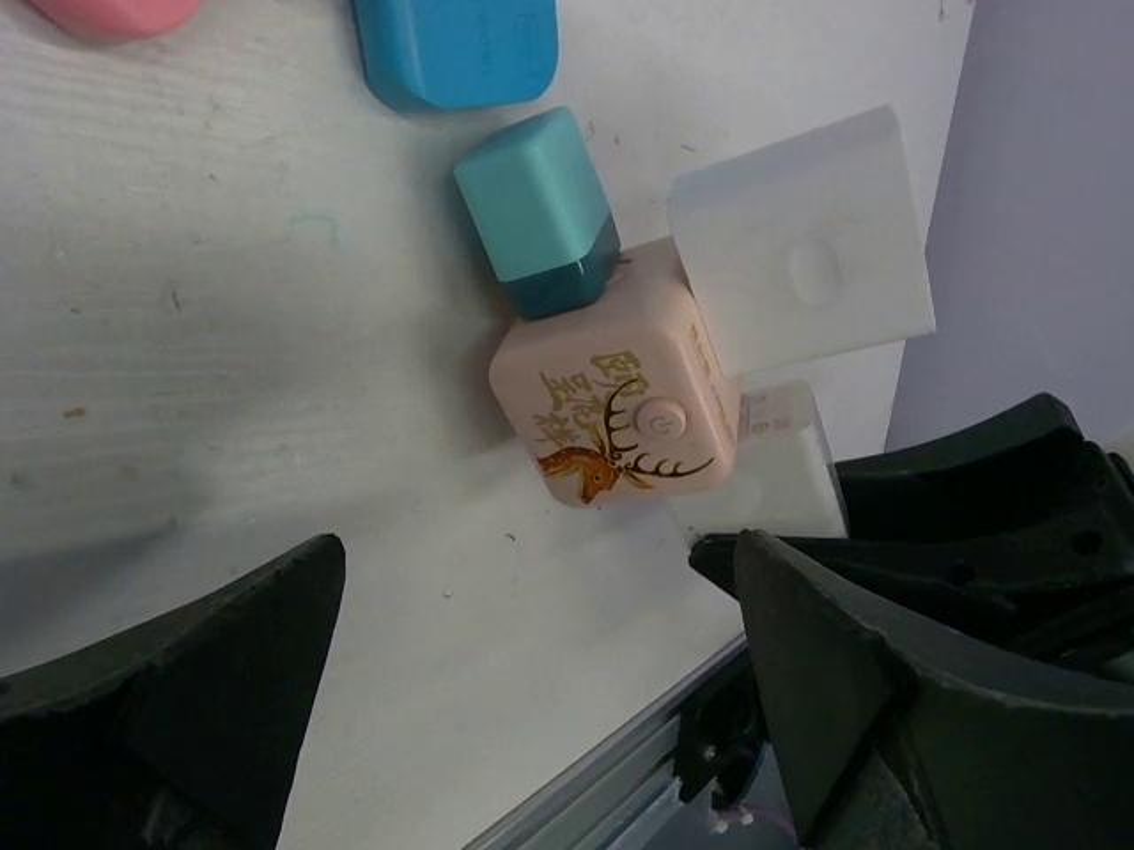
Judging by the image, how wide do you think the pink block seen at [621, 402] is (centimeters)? 5.6
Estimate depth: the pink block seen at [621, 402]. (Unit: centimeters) 17.8
